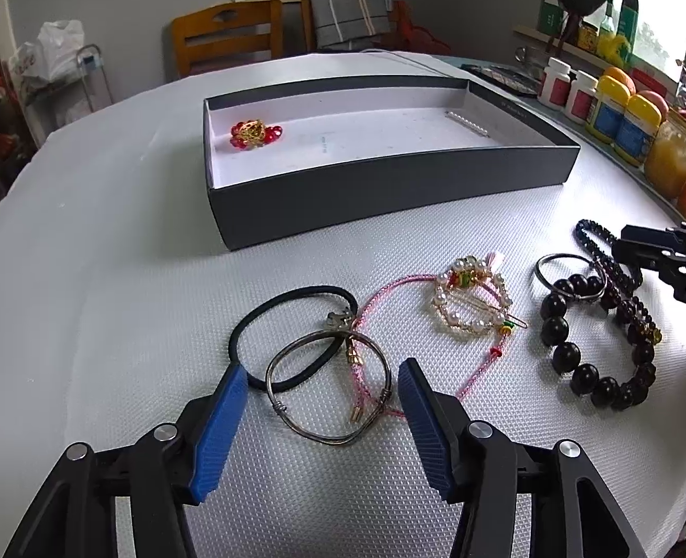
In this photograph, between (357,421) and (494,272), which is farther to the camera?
(494,272)

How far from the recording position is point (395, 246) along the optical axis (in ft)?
0.57

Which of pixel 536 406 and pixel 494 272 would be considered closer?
pixel 536 406

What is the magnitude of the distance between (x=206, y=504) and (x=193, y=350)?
68 mm

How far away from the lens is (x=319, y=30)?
91.5cm

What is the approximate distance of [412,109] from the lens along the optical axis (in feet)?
1.03

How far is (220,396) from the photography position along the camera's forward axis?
0.09 meters

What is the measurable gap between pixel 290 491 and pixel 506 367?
0.342 feet

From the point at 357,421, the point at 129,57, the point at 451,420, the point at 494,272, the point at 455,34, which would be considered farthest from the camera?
the point at 455,34

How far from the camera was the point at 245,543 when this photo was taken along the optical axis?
0.08 metres

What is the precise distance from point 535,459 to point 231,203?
15.7 centimetres

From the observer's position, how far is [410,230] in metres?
0.18

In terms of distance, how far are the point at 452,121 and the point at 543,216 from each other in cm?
15.7

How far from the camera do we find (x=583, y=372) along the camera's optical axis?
113 mm

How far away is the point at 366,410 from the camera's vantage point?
0.12 meters

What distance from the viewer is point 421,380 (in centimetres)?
9.7

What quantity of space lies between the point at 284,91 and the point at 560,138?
259mm

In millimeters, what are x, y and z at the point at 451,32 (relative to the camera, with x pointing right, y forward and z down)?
(460, 979, -1006)

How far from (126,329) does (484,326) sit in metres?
0.17

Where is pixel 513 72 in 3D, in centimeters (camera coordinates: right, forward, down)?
(40.7, 56.7, -48.6)

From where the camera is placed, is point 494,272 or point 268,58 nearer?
point 494,272

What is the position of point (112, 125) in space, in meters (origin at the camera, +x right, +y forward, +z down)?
(-0.321, 0.333, -0.222)

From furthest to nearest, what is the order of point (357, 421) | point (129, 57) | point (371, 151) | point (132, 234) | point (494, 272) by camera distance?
point (129, 57), point (371, 151), point (132, 234), point (494, 272), point (357, 421)
